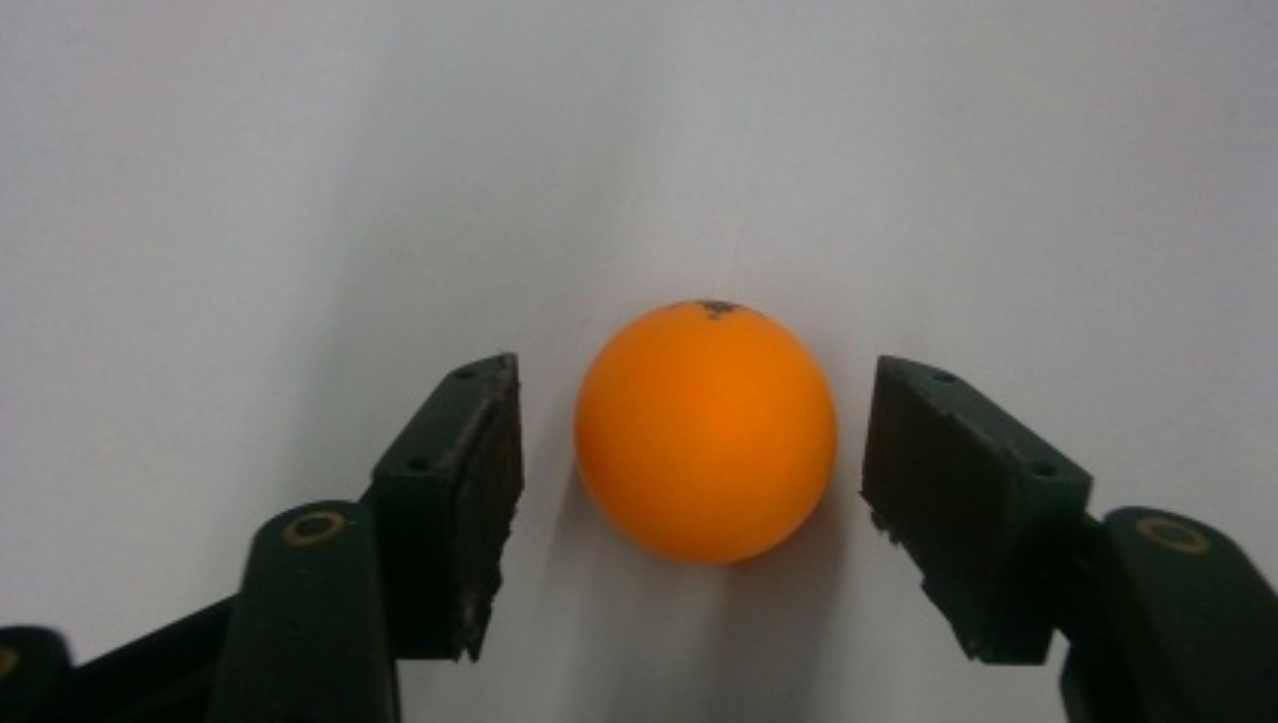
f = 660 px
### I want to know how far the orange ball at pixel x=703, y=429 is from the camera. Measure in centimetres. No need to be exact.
9

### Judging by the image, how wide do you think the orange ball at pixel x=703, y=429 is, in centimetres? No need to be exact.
4

